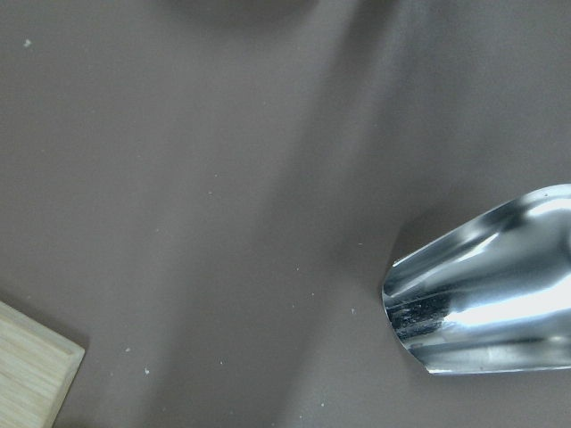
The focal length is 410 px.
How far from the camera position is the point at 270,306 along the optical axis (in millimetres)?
270

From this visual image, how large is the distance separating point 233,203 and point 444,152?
14.0cm

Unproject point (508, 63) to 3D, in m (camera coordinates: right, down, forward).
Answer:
(0.140, -0.094, 0.260)

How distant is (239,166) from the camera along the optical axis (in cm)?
27.6

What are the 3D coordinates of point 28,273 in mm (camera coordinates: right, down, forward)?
(-181, 43, 289)

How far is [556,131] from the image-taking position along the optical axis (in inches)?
10.04

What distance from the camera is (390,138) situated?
0.27 meters

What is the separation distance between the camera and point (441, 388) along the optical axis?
10.07 inches

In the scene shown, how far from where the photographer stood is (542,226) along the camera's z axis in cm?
23.8

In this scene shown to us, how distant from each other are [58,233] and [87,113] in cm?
8.6

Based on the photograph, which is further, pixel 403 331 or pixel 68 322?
pixel 68 322

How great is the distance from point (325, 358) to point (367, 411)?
0.04 meters

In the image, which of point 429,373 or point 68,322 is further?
point 68,322

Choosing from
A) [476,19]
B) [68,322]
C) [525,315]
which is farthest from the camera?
[68,322]

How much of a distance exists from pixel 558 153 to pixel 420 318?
13.3 cm

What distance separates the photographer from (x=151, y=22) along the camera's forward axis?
0.940 feet

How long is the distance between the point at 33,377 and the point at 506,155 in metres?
0.34

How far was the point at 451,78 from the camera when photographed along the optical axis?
0.863 ft

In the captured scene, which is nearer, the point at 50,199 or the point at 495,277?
the point at 495,277

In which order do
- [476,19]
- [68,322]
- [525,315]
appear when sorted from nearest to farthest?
[525,315] < [476,19] < [68,322]

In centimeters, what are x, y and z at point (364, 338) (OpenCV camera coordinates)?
(4.9, 8.0, 26.2)

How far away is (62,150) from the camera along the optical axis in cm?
29.0

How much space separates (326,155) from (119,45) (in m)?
0.16
